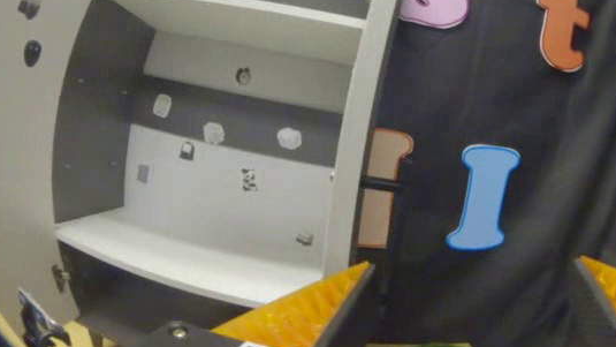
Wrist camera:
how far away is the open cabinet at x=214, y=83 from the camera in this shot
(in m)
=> 0.74m.
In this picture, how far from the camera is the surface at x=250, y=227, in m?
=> 0.76m.
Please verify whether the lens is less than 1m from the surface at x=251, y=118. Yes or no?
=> Yes.
